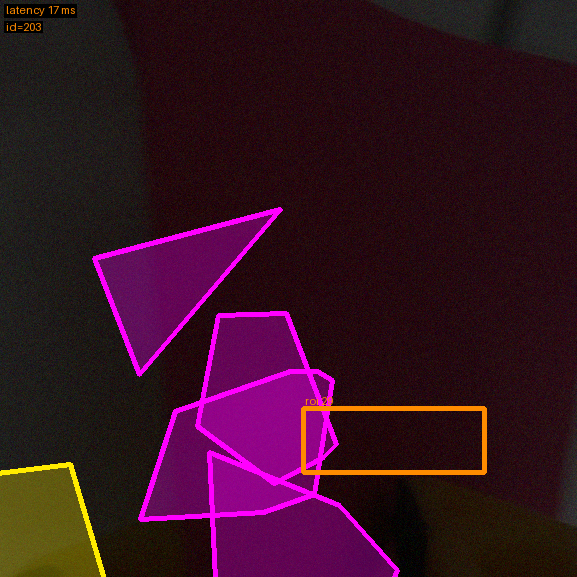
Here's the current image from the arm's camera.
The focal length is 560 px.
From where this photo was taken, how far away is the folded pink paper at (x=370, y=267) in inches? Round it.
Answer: 4 in.
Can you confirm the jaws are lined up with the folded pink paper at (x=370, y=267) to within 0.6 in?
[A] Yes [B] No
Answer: [B] No
